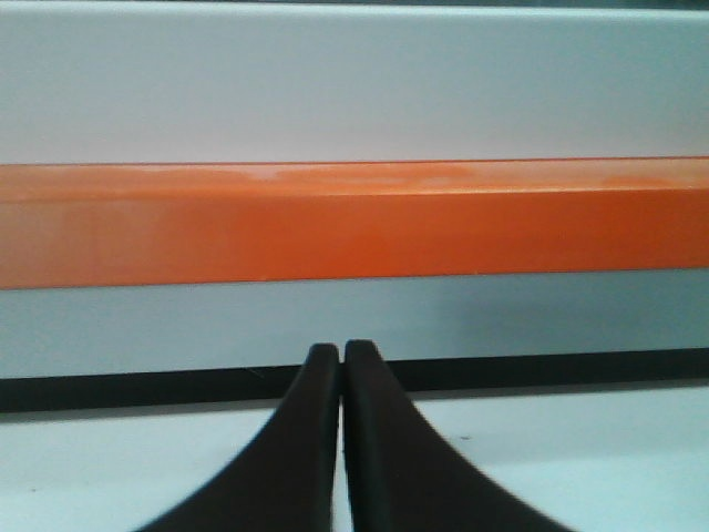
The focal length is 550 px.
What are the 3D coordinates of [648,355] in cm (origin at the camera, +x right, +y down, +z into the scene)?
(10.2, 3.7, 18.2)

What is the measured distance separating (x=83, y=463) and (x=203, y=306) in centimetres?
5.3

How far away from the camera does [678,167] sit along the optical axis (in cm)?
14.2

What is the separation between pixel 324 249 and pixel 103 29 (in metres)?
0.07

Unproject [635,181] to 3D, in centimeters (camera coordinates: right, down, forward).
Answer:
(7.3, -1.5, 13.5)

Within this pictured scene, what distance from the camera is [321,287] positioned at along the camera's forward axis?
15.9 cm

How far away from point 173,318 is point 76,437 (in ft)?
0.14

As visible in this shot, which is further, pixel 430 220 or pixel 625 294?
pixel 625 294

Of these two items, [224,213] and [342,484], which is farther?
[342,484]

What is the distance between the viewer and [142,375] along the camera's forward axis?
0.17 meters

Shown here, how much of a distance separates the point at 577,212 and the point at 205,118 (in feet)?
0.30

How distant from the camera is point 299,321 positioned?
0.536ft

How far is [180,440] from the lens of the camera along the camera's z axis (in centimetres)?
16.1

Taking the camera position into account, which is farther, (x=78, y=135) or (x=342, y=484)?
(x=342, y=484)

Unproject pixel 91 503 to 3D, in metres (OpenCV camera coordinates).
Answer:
(-0.064, 0.068, 0.143)

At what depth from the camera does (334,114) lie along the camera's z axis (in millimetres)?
133

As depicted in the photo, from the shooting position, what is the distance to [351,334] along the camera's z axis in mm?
161

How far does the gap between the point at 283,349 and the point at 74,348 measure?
62 millimetres

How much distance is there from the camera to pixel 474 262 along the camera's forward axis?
13.7 centimetres

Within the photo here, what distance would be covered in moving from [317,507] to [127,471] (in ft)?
0.36

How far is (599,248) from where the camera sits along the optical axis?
138mm
